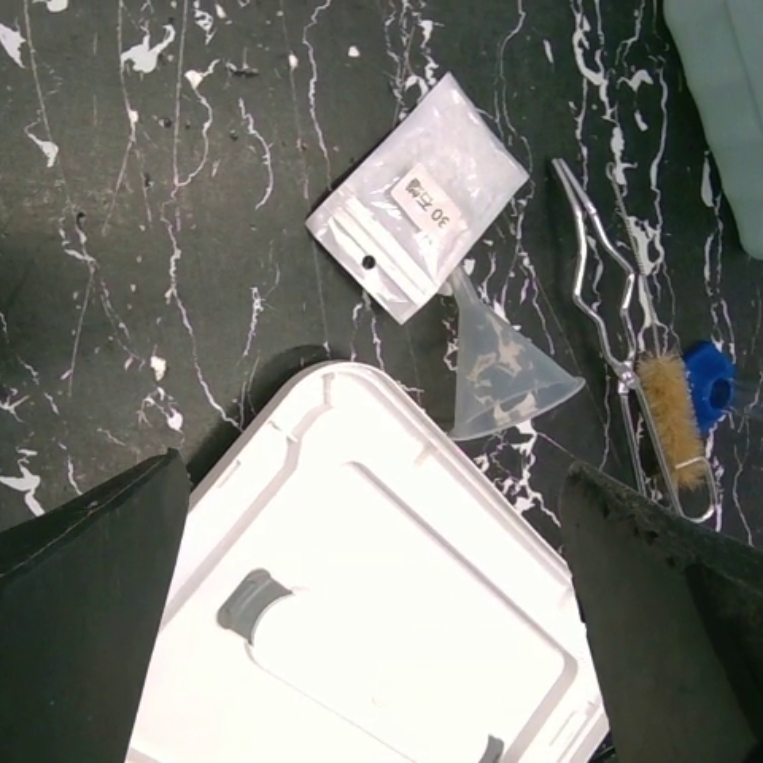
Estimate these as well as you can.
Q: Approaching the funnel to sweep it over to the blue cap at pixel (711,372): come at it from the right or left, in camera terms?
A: Left.
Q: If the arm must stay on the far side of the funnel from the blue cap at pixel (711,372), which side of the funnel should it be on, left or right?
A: Left.
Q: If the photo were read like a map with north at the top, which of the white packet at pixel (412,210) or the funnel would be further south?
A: The funnel.
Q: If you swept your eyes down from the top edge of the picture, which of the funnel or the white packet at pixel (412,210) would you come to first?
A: The white packet.
